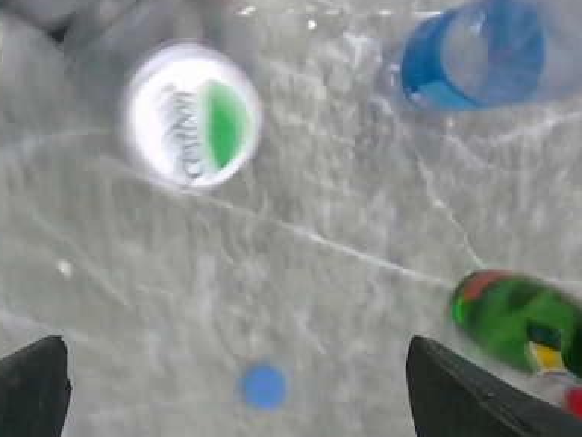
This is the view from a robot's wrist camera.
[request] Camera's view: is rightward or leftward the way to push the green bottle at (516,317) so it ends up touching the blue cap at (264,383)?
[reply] leftward
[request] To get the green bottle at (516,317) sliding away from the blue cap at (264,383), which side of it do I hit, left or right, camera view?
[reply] left
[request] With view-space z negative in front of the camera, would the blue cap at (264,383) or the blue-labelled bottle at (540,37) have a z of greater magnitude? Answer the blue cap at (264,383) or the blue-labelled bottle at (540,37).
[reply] the blue cap
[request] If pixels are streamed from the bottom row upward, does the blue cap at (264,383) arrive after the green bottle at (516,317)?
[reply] no
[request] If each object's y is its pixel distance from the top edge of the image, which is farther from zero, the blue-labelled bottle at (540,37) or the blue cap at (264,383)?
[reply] the blue cap
